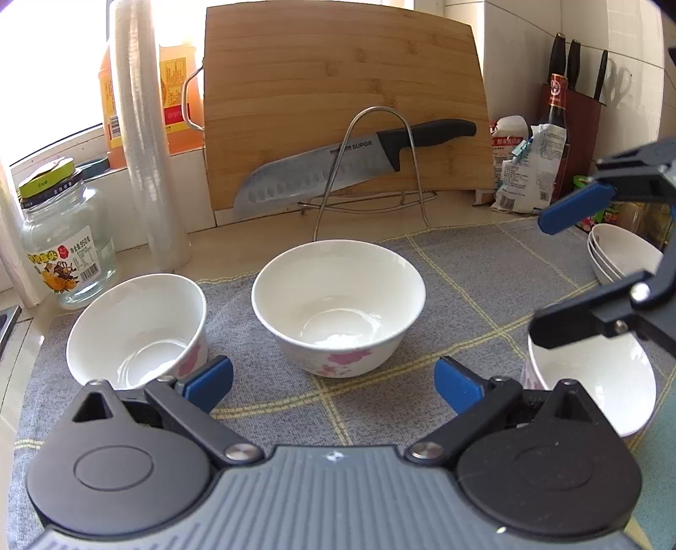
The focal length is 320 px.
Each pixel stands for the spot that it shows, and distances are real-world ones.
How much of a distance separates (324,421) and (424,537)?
0.159 metres

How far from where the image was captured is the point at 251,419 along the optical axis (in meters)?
0.180

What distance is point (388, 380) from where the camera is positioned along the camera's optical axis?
207mm

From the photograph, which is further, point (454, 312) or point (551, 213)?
point (454, 312)

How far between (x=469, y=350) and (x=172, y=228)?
306 millimetres

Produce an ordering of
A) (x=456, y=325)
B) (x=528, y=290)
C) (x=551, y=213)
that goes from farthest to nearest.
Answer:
(x=528, y=290) > (x=456, y=325) > (x=551, y=213)

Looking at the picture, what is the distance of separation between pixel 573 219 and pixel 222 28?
0.379 m

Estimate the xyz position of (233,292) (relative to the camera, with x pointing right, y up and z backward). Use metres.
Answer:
(-0.090, -0.007, -0.276)

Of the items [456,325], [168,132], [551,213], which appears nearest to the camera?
[551,213]

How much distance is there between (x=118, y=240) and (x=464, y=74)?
510mm

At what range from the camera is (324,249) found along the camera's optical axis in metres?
0.245

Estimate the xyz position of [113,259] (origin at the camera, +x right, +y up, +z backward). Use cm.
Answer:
(-25.7, 2.9, -30.1)

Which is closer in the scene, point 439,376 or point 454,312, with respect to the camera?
point 439,376

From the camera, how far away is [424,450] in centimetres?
5.7

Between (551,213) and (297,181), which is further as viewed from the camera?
(297,181)

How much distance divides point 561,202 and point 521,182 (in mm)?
306

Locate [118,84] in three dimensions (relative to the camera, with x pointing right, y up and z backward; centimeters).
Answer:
(-20.0, 18.4, -19.5)

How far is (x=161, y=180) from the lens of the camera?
270 mm

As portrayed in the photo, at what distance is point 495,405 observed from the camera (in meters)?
0.078

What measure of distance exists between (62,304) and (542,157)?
0.684 m

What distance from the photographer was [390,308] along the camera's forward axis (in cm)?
23.0

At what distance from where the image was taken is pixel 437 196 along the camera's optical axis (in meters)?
0.475

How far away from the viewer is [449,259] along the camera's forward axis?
32.5 centimetres
